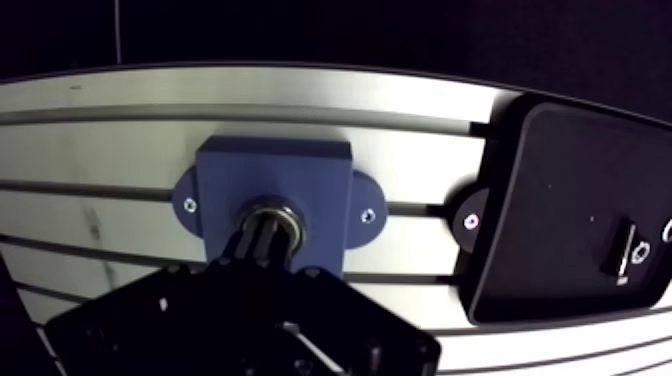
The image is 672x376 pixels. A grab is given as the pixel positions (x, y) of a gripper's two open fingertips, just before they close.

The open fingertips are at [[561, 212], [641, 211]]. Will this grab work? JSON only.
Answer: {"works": false, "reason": "slips"}

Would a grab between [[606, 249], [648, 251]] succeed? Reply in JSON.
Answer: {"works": true}

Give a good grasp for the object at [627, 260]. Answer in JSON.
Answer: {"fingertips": [[598, 247], [652, 255]]}

